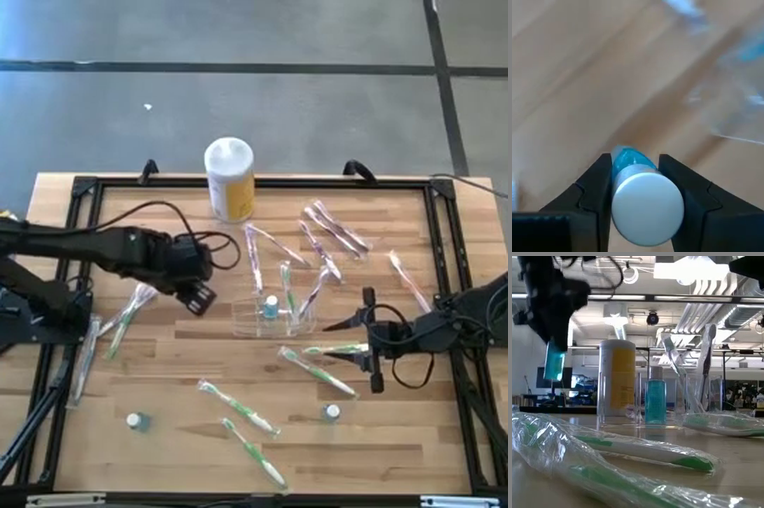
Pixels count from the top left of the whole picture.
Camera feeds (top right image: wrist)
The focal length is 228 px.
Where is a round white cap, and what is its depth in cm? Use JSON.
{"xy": [648, 208], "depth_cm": 6.8}
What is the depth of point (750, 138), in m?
0.24
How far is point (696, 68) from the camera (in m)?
0.24
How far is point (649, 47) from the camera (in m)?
0.23
